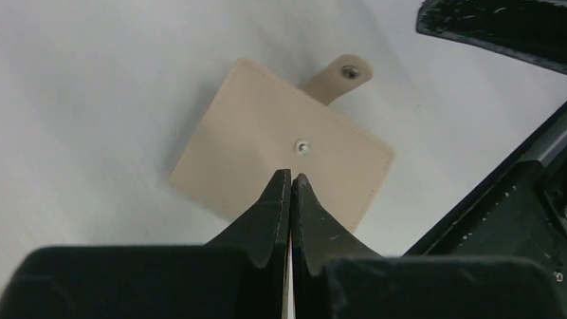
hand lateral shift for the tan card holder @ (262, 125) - 15 mm left
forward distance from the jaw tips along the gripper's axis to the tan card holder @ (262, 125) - 52 mm
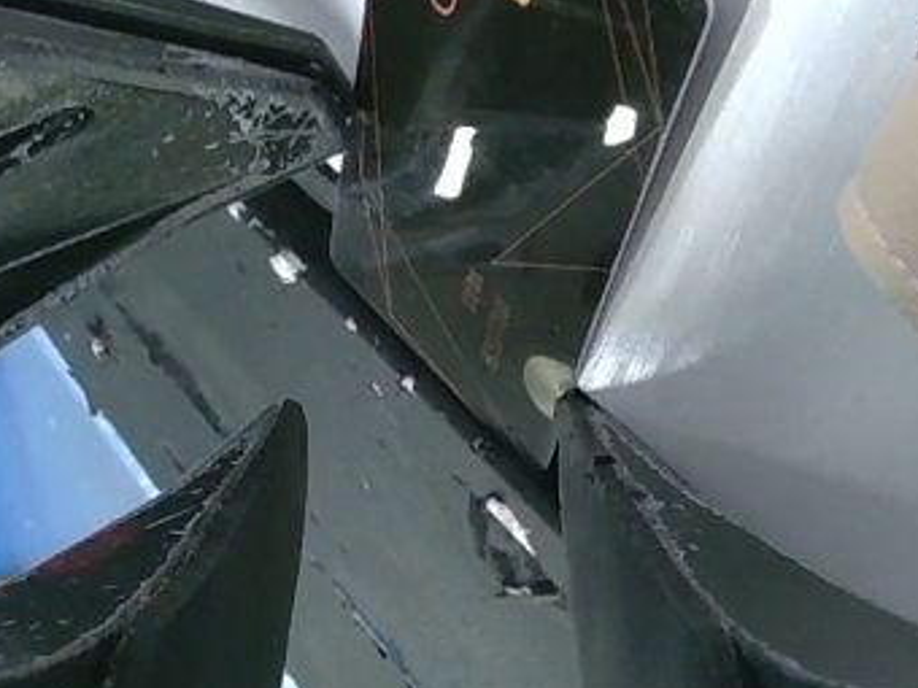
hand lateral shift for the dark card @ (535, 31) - 12 mm right
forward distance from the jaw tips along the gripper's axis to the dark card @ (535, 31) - 22 mm
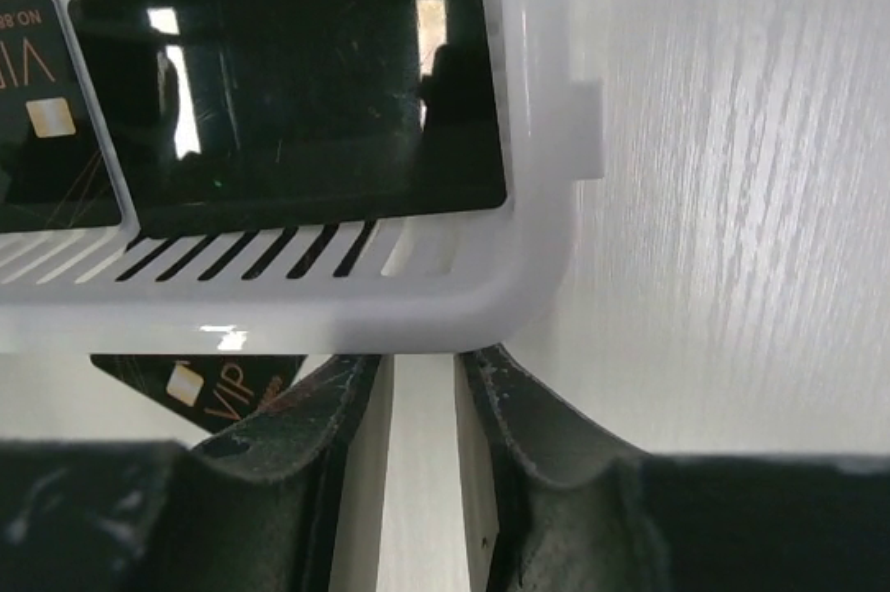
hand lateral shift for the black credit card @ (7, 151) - 100 mm left
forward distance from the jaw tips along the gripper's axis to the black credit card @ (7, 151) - 34 mm
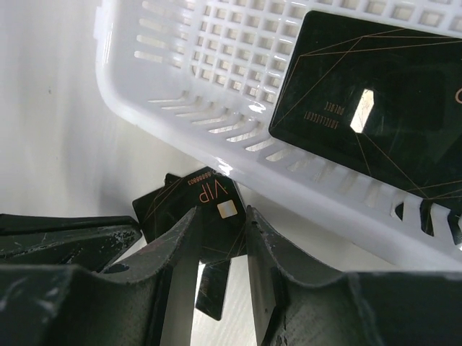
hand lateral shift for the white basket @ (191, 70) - 17 mm left
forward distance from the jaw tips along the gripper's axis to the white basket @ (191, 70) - 60 mm
